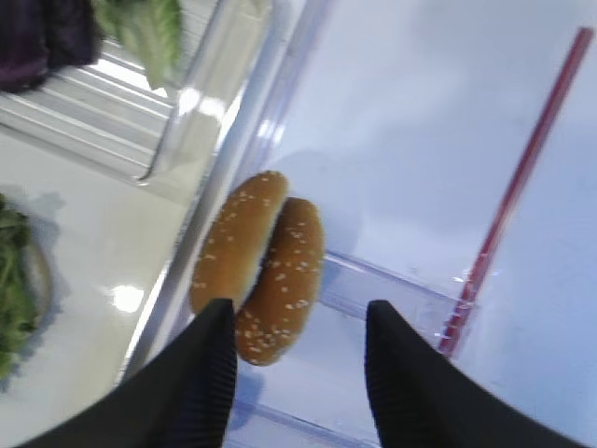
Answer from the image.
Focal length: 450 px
do i go right to grab the bun halves at <261, 278>? Answer yes or no.
No.
Would the gripper still be short of the bun halves at <261, 278> after advancing 80 mm in the direction it points? Answer yes or no.
Yes.
